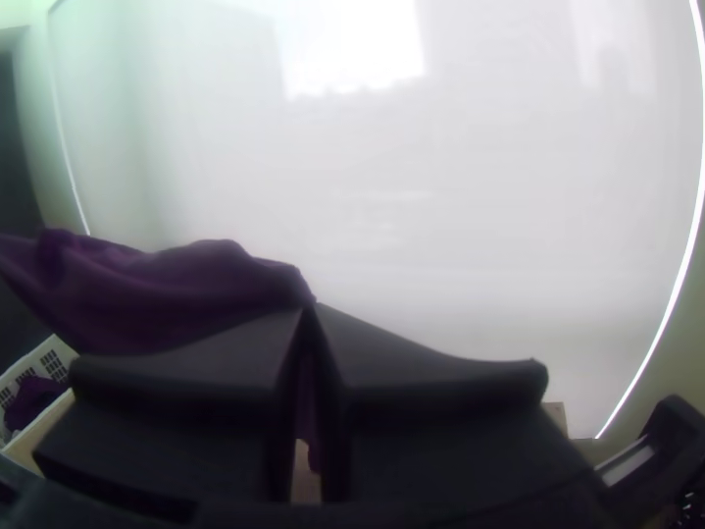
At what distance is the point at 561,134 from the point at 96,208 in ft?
4.440

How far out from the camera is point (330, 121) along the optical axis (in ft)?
1.921

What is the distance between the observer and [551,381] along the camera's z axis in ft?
2.352

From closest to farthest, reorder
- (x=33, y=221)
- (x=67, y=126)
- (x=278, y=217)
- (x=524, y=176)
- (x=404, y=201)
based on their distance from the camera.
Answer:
(x=524, y=176), (x=404, y=201), (x=278, y=217), (x=67, y=126), (x=33, y=221)

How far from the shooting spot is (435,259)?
66.1 cm

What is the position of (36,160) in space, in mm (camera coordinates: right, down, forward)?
(-1447, -435, 982)

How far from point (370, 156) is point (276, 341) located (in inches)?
22.61

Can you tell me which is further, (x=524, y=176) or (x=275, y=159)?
(x=275, y=159)

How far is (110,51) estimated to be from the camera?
624mm

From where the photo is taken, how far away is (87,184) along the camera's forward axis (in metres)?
0.891

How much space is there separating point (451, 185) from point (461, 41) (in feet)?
0.844

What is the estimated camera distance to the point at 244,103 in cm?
61.1

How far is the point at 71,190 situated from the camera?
3.129 ft

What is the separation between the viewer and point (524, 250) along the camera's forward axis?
0.598 m

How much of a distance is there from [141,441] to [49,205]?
1.745 m

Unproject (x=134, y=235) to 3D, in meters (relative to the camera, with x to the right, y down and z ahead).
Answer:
(-0.686, -0.078, 0.906)

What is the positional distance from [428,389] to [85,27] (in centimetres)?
124.7

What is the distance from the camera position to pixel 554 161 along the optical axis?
504mm

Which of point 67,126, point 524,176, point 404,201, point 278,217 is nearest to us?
point 524,176

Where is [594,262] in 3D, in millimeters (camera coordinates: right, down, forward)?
(500, 14, 561)

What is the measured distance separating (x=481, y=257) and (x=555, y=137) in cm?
26.9

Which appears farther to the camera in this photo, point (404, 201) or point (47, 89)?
point (47, 89)

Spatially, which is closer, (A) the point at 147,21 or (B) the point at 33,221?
(A) the point at 147,21
